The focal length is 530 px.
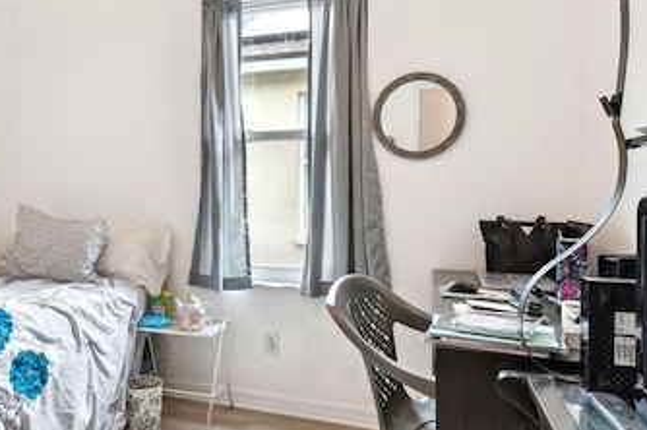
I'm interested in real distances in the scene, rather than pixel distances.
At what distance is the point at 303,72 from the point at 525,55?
1.08m

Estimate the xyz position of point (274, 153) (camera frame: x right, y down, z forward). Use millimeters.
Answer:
(-303, -353, 3026)

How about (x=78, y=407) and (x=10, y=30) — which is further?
(x=10, y=30)

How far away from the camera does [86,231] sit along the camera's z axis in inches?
106

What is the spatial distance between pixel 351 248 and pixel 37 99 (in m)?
2.22

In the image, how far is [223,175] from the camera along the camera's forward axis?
2.84 meters

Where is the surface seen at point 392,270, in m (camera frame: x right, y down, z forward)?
(0.32, 0.27, 2.80)

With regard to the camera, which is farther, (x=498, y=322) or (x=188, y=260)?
(x=188, y=260)

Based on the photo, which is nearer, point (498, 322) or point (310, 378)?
point (498, 322)

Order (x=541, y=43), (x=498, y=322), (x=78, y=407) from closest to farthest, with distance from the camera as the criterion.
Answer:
(x=498, y=322), (x=78, y=407), (x=541, y=43)

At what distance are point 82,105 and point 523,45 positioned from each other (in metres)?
2.45

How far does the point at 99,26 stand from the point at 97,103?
1.58 ft

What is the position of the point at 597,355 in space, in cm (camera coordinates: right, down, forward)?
(52, 28, 119)

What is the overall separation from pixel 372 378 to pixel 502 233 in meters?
1.12

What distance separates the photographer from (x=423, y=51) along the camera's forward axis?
2.72 metres

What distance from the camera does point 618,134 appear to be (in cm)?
122

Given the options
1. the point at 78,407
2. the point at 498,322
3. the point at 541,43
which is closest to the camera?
the point at 498,322

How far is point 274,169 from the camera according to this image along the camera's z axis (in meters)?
3.03

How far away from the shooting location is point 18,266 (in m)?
2.64

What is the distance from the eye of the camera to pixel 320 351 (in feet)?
9.45

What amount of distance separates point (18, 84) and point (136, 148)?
101 cm

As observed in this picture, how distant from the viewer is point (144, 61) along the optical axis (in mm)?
2972

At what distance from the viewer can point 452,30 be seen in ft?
8.83
